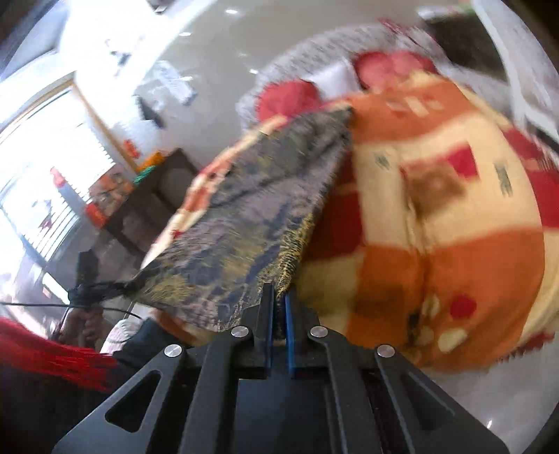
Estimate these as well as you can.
Find the depth of pixel 128,149. Give it in m.

About 2.116 meters

Find the depth of pixel 230,159. Give it in m.

About 0.714 meters

Find the depth of pixel 242,232. Give it in m.

About 0.361 meters

Find the depth of pixel 278,100. Give it in m.

About 0.934 meters

Find the depth of pixel 288,101. Give it in m.

About 0.896 meters

